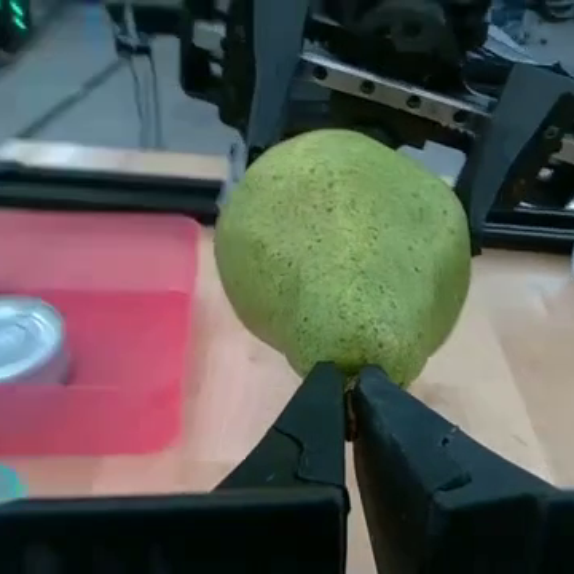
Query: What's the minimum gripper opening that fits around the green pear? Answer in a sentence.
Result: Side to side, the width of the green pear is about 6.9 cm.
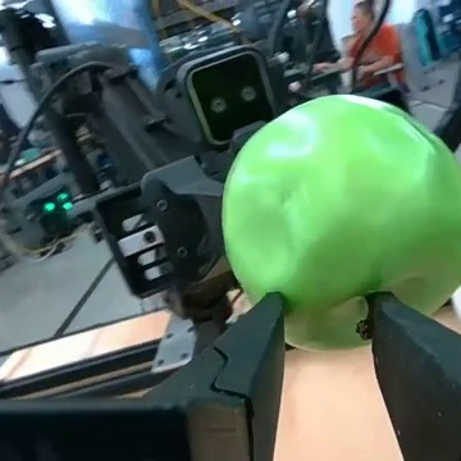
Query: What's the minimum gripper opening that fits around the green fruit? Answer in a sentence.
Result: Side to side, the width of the green fruit is about 6.6 cm.
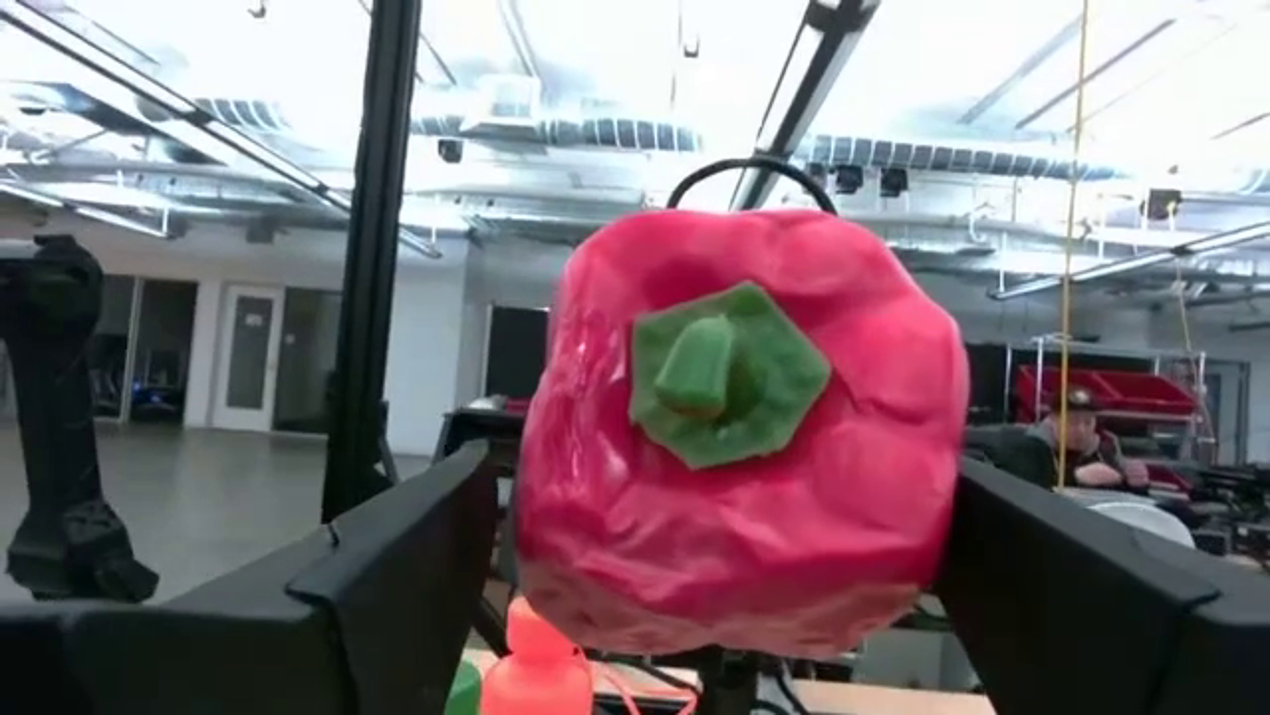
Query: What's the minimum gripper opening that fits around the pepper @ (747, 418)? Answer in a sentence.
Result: Side to side, the width of the pepper @ (747, 418) is about 5.8 cm.
